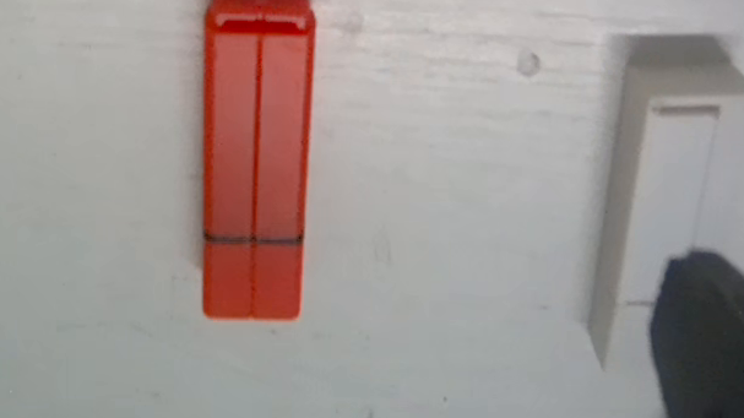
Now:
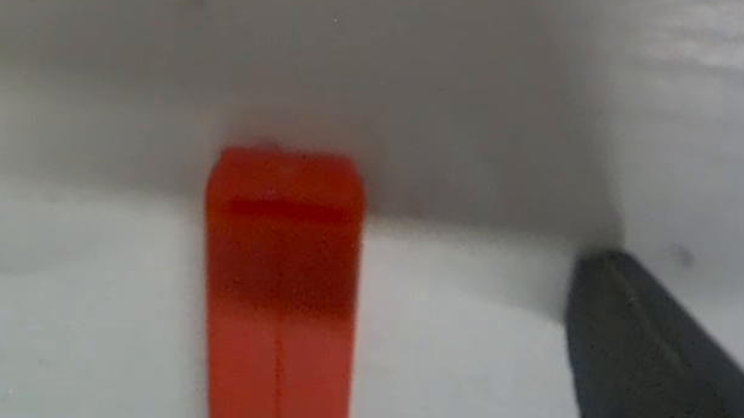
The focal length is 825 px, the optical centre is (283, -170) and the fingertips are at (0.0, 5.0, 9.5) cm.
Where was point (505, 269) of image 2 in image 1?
[416, 74]
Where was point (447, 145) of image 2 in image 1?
out of view
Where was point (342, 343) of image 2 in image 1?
[302, 138]
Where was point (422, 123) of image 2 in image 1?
out of view
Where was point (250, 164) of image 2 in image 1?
[236, 2]
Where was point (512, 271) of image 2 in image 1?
[421, 75]
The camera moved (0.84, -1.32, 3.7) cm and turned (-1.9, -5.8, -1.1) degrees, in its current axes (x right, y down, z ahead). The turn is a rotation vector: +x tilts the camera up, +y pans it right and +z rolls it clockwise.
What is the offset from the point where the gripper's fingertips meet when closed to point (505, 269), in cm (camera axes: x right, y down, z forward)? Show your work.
Match in image 1: (416, 74)
Lens distortion: small
Corrected for the turn = (416, 74) rotated by (1.9, 5.8, 1.1) degrees = (497, 53)
Shift in y = 53 − 269 = -216 px
Pixels from centre = 53 − (-170) = 223 px
Depth = (focal length × move down − pixels from centre × move ahead) / shift = (825 × (-1.32) − 223 × 3.7) / (-216) = (-1089 − 825.1) / (-216) = -1914.1 / (-216) = 8.9 cm
Right of the camera ≈ 2.4 cm
Down from the camera ≈ 4.4 cm
From the fingertips = (right, down, depth) − fingertips = (2.4, 4.4, 8.9) − (0.0, 5.0, 9.5) = (2.4, -0.6, -0.6) cm
Between the fingers? maybe
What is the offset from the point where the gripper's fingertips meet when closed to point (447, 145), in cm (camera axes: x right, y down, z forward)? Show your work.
Match in image 1: out of view, so can't triangulate
Depth ≈ 8.6 cm
Right of the camera ≈ 1.7 cm
Down from the camera ≈ 3.1 cm
From the fingertips = (right, down, depth) − fingertips = (1.7, 3.1, 8.6) − (0.0, 5.0, 9.5) = (1.7, -1.9, -0.9) cm
Between the fingers? no
